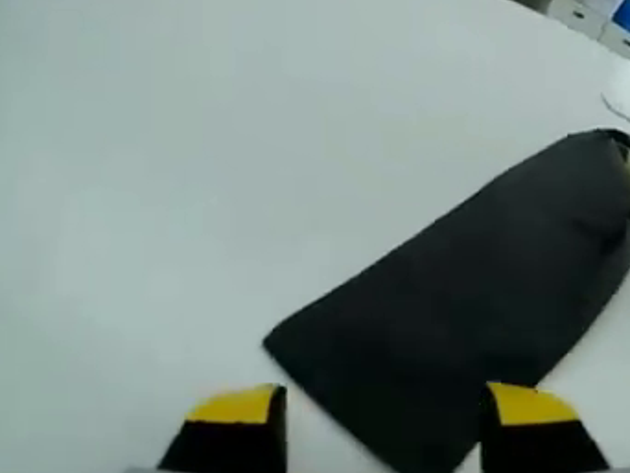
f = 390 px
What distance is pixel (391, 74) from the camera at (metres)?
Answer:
0.327
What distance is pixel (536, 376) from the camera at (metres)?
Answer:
0.152
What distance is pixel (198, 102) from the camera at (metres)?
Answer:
0.257
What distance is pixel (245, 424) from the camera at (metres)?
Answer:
0.088
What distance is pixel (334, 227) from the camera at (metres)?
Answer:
0.198
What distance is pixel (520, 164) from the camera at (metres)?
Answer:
0.259
